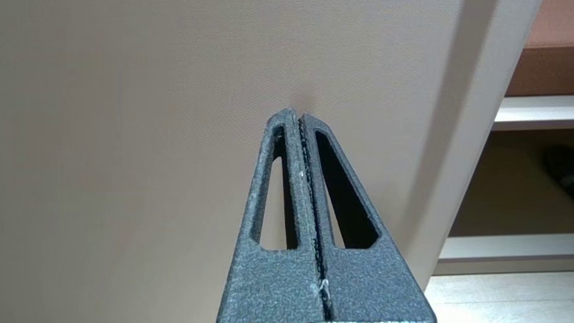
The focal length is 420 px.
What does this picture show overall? A dark gripper with slotted, tapering fingers points at a plain pale upright panel, with a brownish area and light horizontal strips visible to the right.
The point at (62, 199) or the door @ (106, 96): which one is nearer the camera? The door @ (106, 96)
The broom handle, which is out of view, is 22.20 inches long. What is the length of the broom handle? 22.20 inches
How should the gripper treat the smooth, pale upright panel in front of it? Approach it slowly and avoid pressing or scraping the fingertips against its surface.
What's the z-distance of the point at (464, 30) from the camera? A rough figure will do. About 40 cm
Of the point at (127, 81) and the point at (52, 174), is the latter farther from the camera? Yes
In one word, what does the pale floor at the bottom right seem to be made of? Wood
